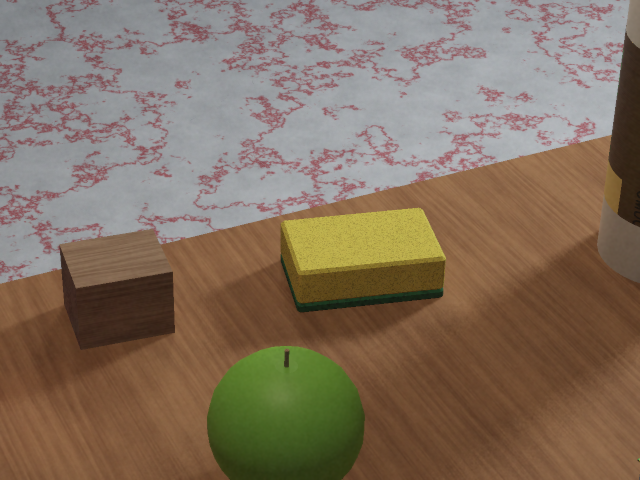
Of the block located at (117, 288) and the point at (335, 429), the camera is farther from the block located at (117, 288).
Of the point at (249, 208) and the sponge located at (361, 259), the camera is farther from the point at (249, 208).
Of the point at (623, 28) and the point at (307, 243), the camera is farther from the point at (623, 28).
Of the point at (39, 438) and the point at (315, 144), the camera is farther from the point at (315, 144).
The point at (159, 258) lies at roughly 98.2 centimeters from the camera.
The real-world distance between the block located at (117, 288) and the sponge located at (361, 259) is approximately 15.0 centimeters.
